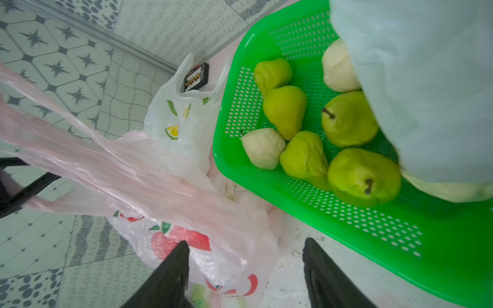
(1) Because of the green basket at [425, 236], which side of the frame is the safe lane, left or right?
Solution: Left.
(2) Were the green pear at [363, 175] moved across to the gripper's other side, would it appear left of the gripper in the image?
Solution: Yes.
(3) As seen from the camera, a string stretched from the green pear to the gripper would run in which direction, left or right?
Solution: Left.
